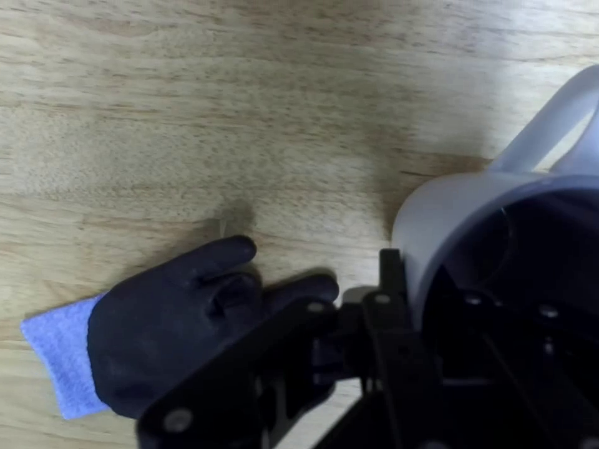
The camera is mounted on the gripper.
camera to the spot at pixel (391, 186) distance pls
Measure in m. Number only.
0.252
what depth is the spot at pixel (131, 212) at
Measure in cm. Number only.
27.5
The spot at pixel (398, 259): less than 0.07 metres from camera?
No.
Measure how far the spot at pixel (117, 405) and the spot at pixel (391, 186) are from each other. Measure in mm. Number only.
210
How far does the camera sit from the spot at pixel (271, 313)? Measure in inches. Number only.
10.3
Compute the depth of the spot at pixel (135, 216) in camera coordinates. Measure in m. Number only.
0.275
